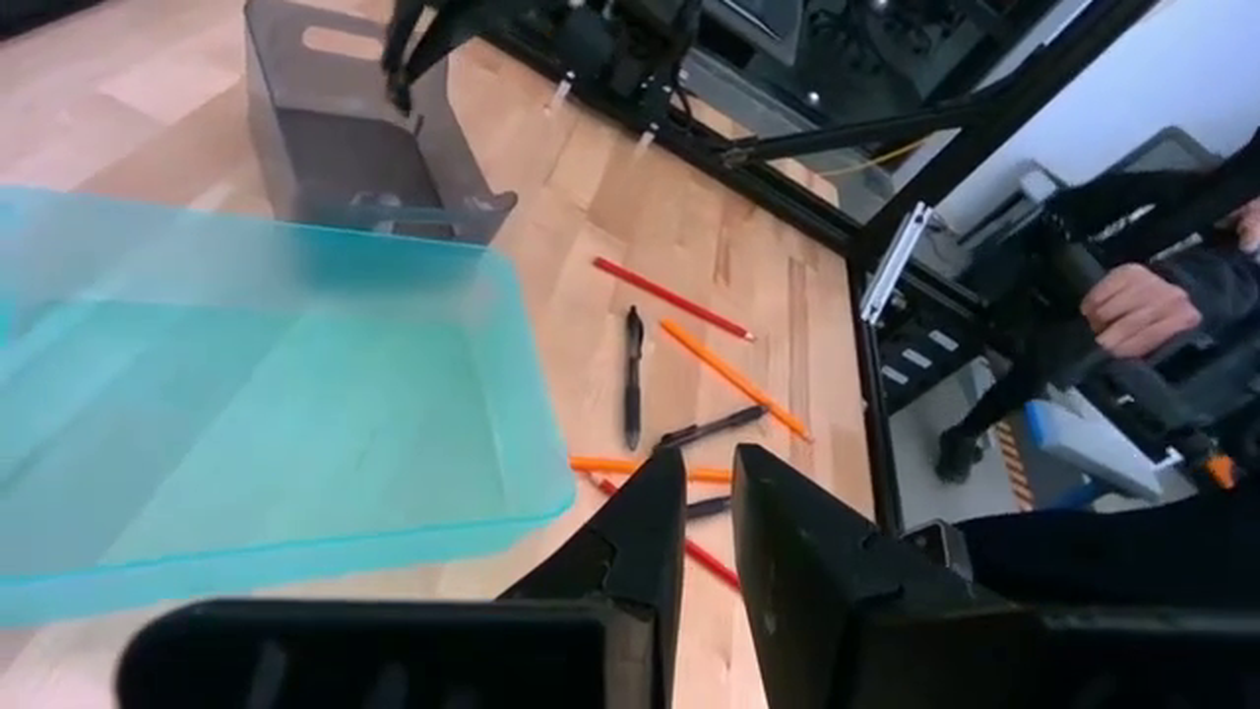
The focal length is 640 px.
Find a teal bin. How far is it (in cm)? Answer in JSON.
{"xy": [278, 422], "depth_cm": 35.1}
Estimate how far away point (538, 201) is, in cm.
57.5
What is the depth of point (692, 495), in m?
0.467
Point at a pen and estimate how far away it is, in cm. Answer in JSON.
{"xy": [632, 316], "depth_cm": 54.0}
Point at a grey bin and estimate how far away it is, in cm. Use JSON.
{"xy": [375, 170], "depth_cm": 49.4}
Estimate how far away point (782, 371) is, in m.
0.610
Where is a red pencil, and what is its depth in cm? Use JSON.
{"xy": [605, 264], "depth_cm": 56.4}
